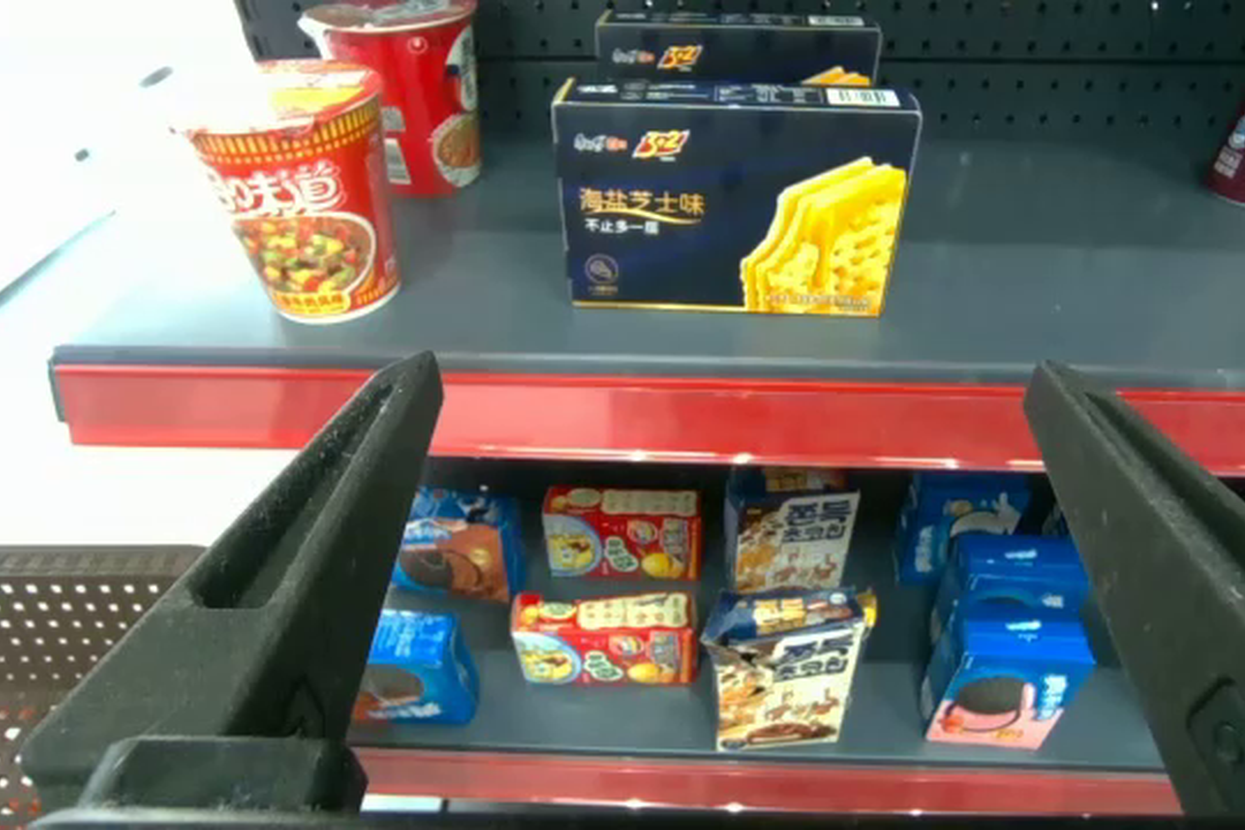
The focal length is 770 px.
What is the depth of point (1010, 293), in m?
0.402
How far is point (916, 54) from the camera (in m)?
0.532
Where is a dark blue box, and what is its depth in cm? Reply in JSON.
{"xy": [729, 197], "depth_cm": 34.6}
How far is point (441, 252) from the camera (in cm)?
42.2
